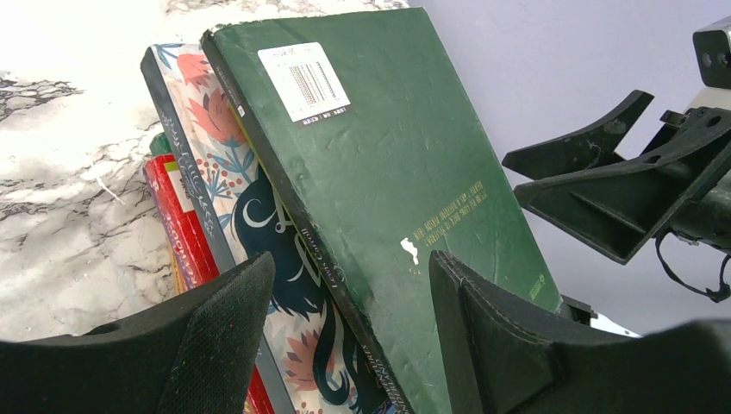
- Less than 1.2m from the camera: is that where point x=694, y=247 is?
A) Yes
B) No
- A
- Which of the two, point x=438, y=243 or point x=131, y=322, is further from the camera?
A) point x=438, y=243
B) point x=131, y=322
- A
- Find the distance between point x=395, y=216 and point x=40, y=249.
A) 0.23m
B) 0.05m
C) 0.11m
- A
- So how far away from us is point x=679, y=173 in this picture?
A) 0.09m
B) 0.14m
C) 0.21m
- C
